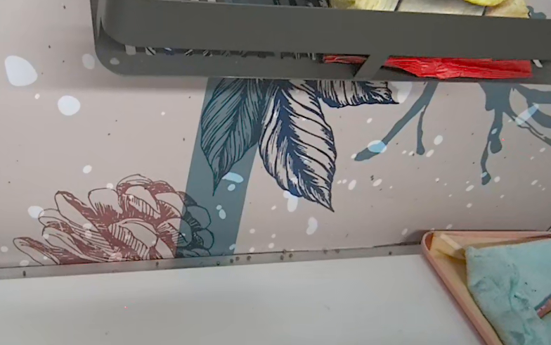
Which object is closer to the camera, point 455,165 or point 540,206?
point 455,165

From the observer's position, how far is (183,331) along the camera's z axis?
1.787ft

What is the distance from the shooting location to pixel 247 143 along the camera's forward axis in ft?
1.974

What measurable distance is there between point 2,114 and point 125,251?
0.248 meters

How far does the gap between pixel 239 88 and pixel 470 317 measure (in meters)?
0.420

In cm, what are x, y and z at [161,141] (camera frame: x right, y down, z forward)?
(-13.3, -3.4, 54.5)

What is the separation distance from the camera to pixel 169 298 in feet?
1.876

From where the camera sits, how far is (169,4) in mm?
277

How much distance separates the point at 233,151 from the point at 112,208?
0.544 feet

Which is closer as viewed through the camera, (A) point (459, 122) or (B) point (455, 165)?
(A) point (459, 122)

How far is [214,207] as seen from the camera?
2.092ft

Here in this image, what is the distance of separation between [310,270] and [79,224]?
12.70 inches

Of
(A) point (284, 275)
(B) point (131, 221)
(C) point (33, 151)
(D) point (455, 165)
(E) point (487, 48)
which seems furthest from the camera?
(D) point (455, 165)

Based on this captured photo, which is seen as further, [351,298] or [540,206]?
[540,206]

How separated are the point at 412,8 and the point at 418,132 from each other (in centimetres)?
34.1

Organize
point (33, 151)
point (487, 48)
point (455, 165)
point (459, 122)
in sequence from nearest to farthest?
point (487, 48)
point (33, 151)
point (459, 122)
point (455, 165)

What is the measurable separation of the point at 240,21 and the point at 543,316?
623 mm

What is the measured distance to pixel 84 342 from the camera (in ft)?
1.597

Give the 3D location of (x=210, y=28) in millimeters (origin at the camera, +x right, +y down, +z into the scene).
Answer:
(-42, -83, 299)

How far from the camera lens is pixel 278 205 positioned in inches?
26.89

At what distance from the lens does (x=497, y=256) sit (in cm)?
77.9

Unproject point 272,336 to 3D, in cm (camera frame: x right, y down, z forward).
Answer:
(-0.8, 18.4, 58.5)

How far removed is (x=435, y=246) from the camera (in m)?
0.783
